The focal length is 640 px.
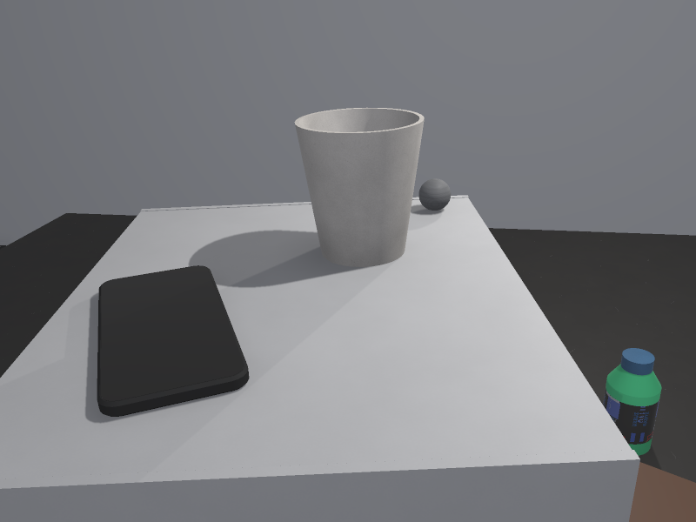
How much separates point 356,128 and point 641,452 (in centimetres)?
46.2

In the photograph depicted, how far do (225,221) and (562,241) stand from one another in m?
0.840

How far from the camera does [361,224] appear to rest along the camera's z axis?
0.412 metres

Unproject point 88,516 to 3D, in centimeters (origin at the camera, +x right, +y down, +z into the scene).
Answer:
(-10.3, 10.2, 25.3)

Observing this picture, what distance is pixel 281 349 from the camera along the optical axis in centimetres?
33.5

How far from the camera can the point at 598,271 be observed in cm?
107.0

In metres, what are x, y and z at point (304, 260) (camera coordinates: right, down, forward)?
(-0.030, 0.000, 0.442)

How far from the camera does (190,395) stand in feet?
0.960

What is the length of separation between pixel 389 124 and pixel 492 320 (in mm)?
170

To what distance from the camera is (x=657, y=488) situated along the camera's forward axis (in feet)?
1.862

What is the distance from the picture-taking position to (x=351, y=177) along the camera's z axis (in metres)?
0.395

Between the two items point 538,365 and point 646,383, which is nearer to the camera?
point 538,365

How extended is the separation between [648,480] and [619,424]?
0.078 meters

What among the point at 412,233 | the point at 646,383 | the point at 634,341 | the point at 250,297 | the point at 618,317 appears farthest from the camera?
the point at 618,317

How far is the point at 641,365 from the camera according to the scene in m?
0.625

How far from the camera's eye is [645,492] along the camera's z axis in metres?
0.563

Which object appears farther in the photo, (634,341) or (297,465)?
(634,341)
